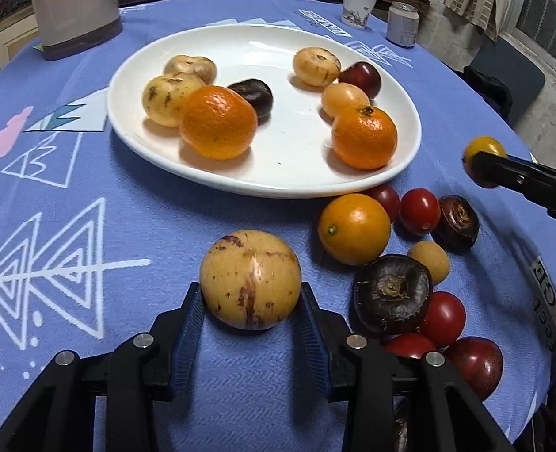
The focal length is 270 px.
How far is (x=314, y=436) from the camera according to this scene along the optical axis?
98 mm

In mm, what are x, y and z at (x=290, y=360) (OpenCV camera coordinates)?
(7, 63, 118)

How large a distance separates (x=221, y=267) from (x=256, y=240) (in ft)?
0.060

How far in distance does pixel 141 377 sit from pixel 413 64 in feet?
1.733

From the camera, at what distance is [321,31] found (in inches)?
14.98

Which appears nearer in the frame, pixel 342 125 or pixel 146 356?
pixel 146 356

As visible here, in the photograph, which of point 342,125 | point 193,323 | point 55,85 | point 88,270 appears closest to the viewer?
point 193,323

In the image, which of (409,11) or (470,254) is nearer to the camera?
(470,254)

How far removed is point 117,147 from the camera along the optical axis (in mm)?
173

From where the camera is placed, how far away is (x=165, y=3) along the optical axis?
1.354ft

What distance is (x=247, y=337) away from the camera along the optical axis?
0.397 feet

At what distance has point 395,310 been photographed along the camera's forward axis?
4.43 inches

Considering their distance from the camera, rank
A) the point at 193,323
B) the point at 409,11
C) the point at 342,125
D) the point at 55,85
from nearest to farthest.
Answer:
the point at 193,323 < the point at 342,125 < the point at 55,85 < the point at 409,11

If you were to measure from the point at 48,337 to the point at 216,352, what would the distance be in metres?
0.093

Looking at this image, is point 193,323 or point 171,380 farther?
point 193,323

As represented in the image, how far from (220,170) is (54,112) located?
211mm

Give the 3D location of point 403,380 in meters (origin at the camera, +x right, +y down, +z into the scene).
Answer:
(0.039, 0.046, 0.066)

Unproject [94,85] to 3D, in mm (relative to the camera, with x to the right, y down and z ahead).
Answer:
(-198, -156, 219)

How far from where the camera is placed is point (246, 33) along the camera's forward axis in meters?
0.254

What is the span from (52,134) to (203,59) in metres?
0.154

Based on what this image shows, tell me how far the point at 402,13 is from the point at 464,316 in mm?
543

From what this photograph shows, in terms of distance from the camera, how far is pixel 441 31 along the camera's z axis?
1.135m

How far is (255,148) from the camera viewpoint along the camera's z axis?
17.9 cm
